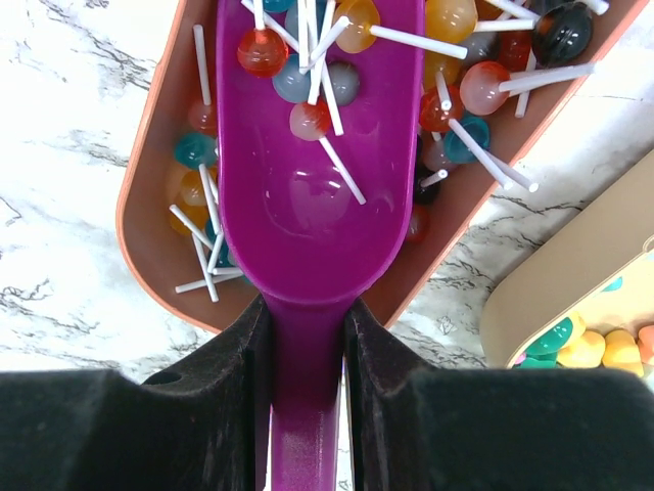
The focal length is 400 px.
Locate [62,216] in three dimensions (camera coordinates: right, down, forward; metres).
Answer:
(-0.121, -0.014, 0.179)

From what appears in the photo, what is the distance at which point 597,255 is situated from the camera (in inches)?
5.55

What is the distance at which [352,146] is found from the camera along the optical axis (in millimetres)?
133

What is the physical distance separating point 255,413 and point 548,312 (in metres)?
0.110

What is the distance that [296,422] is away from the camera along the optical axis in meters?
0.126

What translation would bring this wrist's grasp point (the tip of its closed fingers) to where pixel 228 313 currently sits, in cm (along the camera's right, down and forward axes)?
(-3.7, 0.8, 1.9)

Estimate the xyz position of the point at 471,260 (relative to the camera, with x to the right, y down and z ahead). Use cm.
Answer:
(6.4, 0.5, 18.2)

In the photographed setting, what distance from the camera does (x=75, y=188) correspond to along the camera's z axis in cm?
17.2

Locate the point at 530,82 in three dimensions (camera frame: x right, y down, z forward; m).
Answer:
(0.057, -0.047, 0.113)

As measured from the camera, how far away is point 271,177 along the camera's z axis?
0.136m

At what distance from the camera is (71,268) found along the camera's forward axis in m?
0.193

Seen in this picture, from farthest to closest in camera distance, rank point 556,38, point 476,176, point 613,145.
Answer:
point 613,145 → point 476,176 → point 556,38

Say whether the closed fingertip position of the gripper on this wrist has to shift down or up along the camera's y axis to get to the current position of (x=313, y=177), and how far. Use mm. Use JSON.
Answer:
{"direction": "up", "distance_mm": 44}

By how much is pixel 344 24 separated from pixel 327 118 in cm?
2.7

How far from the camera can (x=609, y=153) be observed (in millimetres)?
155

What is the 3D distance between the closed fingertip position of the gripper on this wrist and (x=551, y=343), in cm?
9.7

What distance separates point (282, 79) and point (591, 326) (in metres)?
0.179

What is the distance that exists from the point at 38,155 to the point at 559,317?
0.702 feet

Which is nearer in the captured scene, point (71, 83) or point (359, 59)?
point (359, 59)

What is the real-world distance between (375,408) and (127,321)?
0.185 meters

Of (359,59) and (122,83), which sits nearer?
(359,59)

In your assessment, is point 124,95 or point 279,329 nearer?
point 279,329

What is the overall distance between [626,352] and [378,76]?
165 millimetres

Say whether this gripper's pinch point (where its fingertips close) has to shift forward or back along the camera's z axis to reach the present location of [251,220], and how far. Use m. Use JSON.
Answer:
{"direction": "back", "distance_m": 0.019}

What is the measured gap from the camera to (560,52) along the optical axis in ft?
0.351

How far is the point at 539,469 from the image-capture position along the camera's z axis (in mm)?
29

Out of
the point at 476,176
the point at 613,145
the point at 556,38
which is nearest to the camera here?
the point at 556,38
